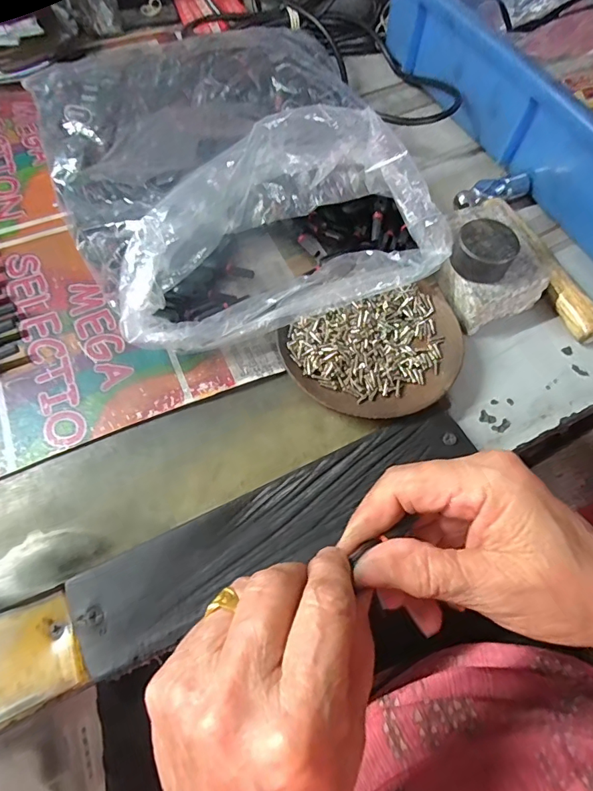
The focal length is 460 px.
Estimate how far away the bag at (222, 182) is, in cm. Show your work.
Edges: (77, 246), (399, 139)
Physical size ≈ 24.7 cm
Size in the image = √((399 − 77)² + (246 − 139)²) = 339 px
Depth = focal length × physical size / size in the image = 460 × 24.7 / 339 = 33.5 cm
